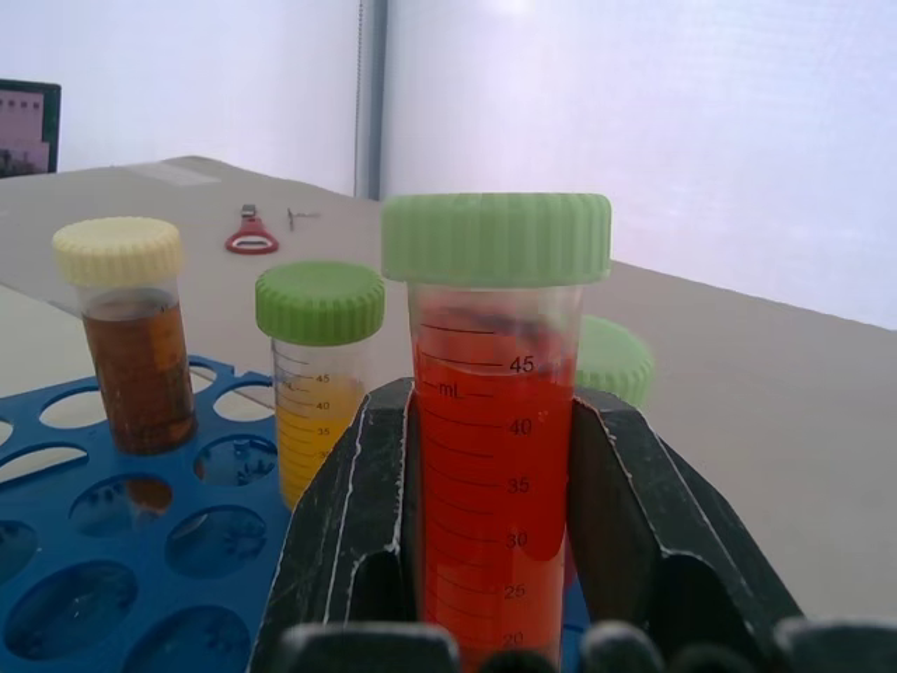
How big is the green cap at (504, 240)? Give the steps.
True span ≈ 3.1 cm
Edges: (383, 240), (608, 240)
Span in pixels = 608 - 383 = 225 px
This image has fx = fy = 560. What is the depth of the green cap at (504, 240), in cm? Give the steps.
Distance = focal length * true span / span in pixels = 560 * 3.1 / 225 = 7.7 cm
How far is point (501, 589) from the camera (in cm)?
8.7
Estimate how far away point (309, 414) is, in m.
0.155
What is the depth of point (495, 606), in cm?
8.8
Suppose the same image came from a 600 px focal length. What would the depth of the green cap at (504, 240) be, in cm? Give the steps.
Distance = focal length * true span / span in pixels = 600 * 3.1 / 225 = 8.3 cm
